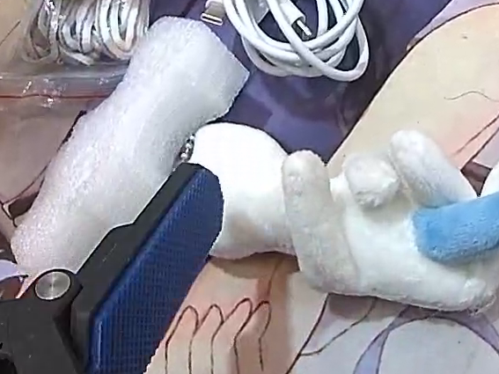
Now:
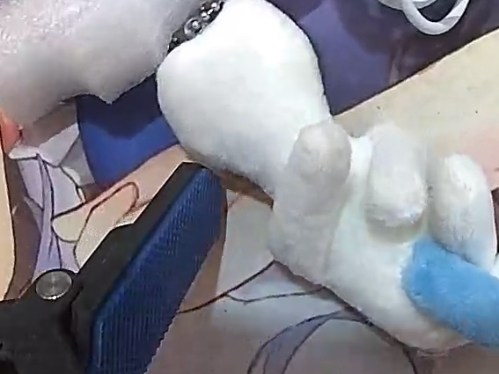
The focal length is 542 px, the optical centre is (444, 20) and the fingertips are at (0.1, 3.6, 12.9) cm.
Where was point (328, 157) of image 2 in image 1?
[306, 170]
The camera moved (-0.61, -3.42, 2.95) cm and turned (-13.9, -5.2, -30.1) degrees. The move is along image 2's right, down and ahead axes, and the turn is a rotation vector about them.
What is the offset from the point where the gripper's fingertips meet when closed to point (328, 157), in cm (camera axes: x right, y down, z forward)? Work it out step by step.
In image 1: (306, 170)
Lens distortion: large, but it mostly cancels out here
Corrected for the turn = (306, 170) rotated by (13.9, 5.2, 30.1) degrees = (337, -34)
Parallax in y = -34 - 157 = -191 px
Pixels from centre = -34 - 20 = -54 px
Depth = (focal length × move down - pixels from centre × move ahead) / parallax = (542 × (-3.42) - (-54) × 2.95) / (-191) = (-1853.64 - (-159.3)) / (-191) = -1694.34 / (-191) = 8.9 cm
Right of the camera = (x - centre x) × depth / focal length = (328 - 444) × 8.9 / 542 = -1.9 cm
Down from the camera = (y - centre y) × depth / focal length = (157 - 20) × 8.9 / 542 = 2.2 cm
Offset = (right, down, depth) - fingertips = (-1.9, 2.2, 8.9) - (0.1, 3.6, 12.9) = (-2.0, -1.4, -4.0) cm
Would closing now pinch that exact spot? no
